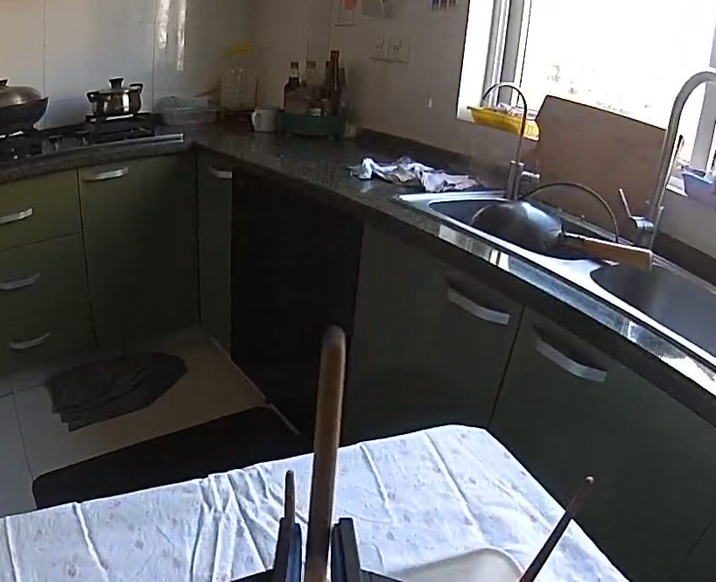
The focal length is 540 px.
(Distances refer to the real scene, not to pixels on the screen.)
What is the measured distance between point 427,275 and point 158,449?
987mm

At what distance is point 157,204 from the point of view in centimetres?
170.3

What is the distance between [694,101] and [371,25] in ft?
3.599

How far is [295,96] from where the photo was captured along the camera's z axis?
184.7cm

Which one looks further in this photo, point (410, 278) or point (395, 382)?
point (395, 382)

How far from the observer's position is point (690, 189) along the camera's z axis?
1016 millimetres

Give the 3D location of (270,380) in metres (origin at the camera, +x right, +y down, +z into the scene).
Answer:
(-0.261, 0.265, 1.588)

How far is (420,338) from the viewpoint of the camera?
3.296 feet

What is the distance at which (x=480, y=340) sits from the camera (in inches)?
34.68

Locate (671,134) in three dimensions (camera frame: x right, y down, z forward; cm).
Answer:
(62.1, -34.3, 91.8)

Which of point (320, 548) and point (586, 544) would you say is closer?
point (320, 548)

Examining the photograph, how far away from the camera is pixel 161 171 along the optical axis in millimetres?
1668

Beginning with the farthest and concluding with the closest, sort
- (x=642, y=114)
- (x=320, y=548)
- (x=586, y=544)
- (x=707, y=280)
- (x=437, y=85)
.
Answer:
(x=437, y=85) → (x=642, y=114) → (x=707, y=280) → (x=586, y=544) → (x=320, y=548)

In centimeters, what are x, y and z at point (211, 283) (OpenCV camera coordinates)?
(-50.1, -3.3, 181.6)

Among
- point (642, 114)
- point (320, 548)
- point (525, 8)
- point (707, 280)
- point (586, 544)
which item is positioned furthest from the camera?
point (525, 8)

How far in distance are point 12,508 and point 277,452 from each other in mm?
783

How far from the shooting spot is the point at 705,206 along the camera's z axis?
40.06 inches

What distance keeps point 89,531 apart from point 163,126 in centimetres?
182.9

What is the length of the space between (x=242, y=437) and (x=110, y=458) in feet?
1.313

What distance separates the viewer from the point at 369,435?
1.206 m

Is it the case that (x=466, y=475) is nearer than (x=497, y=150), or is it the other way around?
(x=466, y=475)

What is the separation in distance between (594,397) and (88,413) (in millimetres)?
1501

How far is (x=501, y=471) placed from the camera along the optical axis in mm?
509
